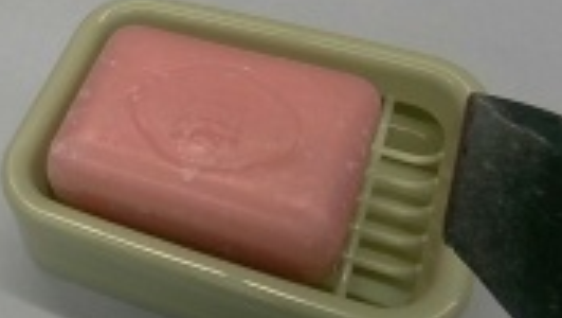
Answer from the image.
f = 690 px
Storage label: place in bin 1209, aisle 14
Does the cream soap dish near <220, 284> fall at a range of less than 0.075 m from the camera?
no

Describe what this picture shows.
A pink bar of soap sits in a pale green ribbed dish on a grey surface, with a dark gripper finger at the right edge.

Which of the pink soap bar near <217, 144> and the surface at <49, 17> is at the front, depth-wise?
pink soap bar near <217, 144>

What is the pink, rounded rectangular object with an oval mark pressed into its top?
It is a bar of soap.

Camera distance of the surface at <36, 265>? Give it in m. A rough figure will do. Number only.
0.20

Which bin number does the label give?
Bin 1209

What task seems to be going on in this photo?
The gripper seems to be either placing something in a dish or about to pick it up.

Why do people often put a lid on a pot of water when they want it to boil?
The lid traps heat and steam, so the water boils sooner.

